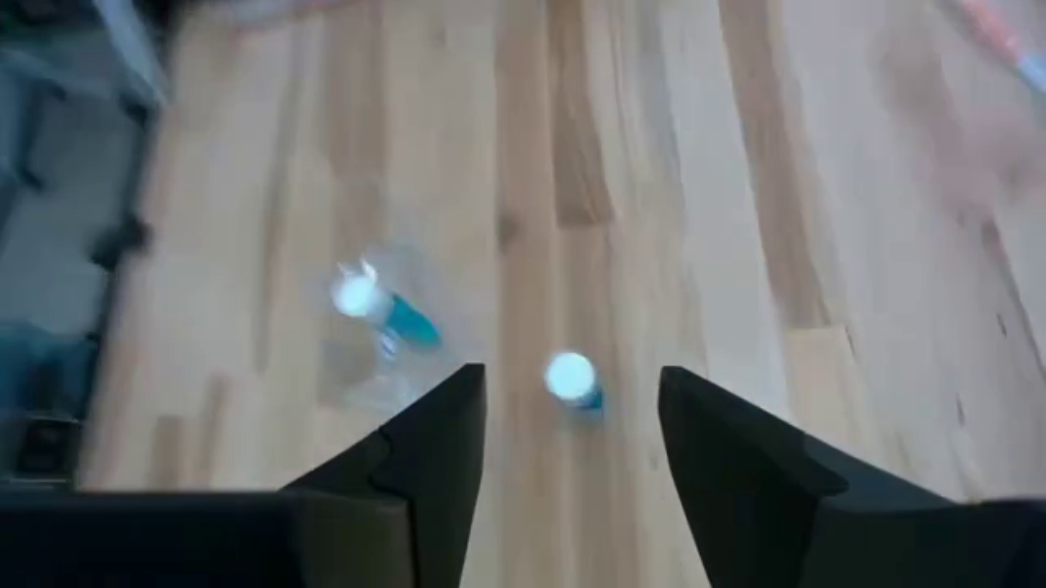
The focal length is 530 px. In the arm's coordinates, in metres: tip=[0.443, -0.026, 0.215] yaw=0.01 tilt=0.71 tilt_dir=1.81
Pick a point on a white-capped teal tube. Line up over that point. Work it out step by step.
White-capped teal tube: pixel (572, 378)
Spot straight below the gripper: (610, 441)
Offset right in the picture ≈ -0.013 m
Offset up in the picture ≈ 0.024 m
Picture right, in the arm's axes = (cos(yaw), sin(yaw)) = (cos(0.01), sin(0.01)) = (1.000, 0.010)
Picture up, in the arm's axes = (-sin(yaw), cos(yaw)) = (-0.010, 1.000)
Move = offset right · picture right + offset up · picture up = -0.013 · (1.000, 0.010) + 0.024 · (-0.010, 1.000) = (-0.013, 0.024) m
Goal = tip + move = (0.443, -0.026) + (-0.013, 0.024) = (0.430, -0.002) m
Length of the move = √((-0.013)² + 0.024²) = 0.027 m
Lined up before moving (within 0.02 m)? 0.027 ≥ 0.02, so no
